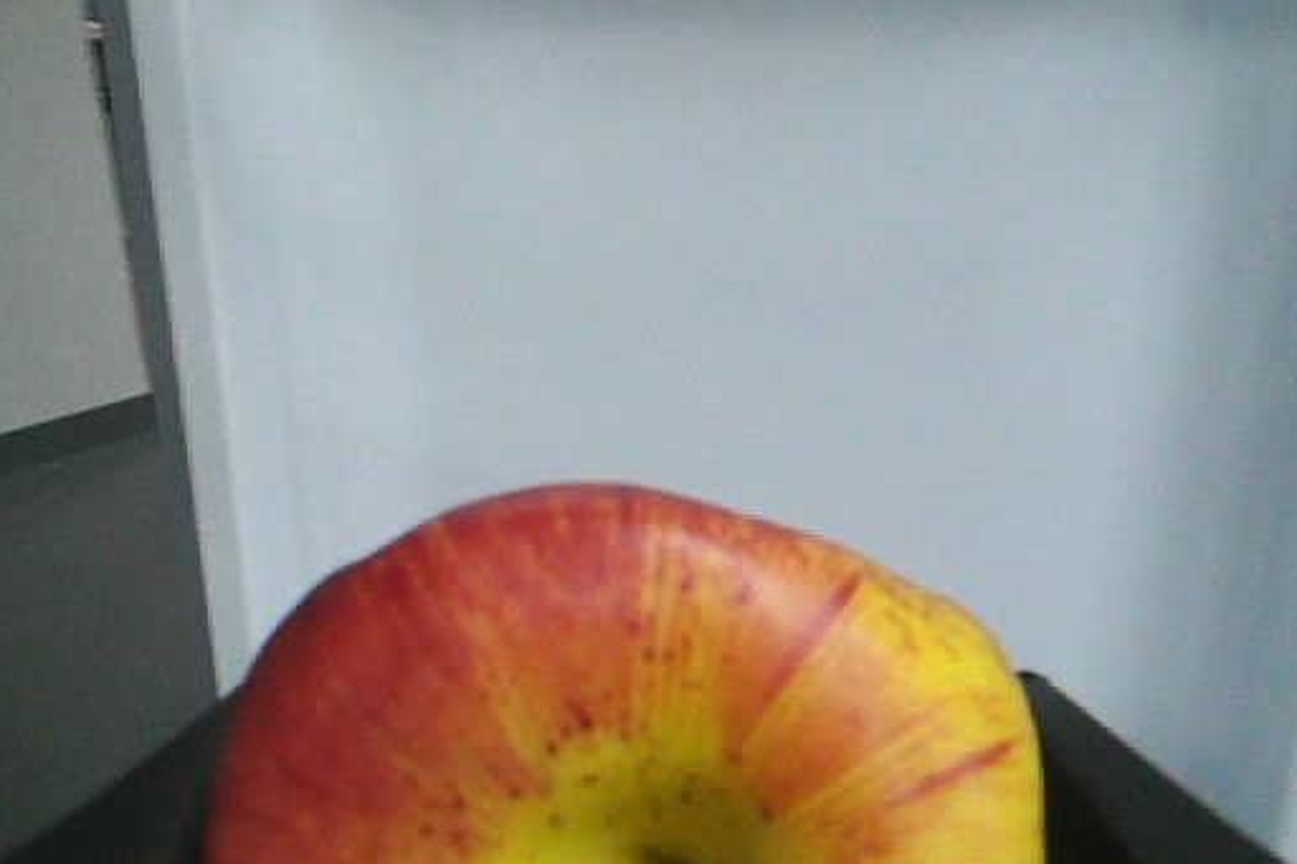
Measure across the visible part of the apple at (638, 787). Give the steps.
Actual span ~ 5.8 cm
Opposite edges: (216, 787), (1039, 787)
Span in pixels = 1039 - 216 = 823 px
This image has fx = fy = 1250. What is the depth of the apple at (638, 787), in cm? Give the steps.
Distance = focal length * actual span / span in pixels = 1250 * 5.8 / 823 = 8.8 cm
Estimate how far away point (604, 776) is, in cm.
8.3
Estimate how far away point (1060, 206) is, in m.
0.312
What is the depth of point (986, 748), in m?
0.088
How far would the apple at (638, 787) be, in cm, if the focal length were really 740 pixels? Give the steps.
Distance = focal length * actual span / span in pixels = 740 * 5.8 / 823 = 5.2 cm
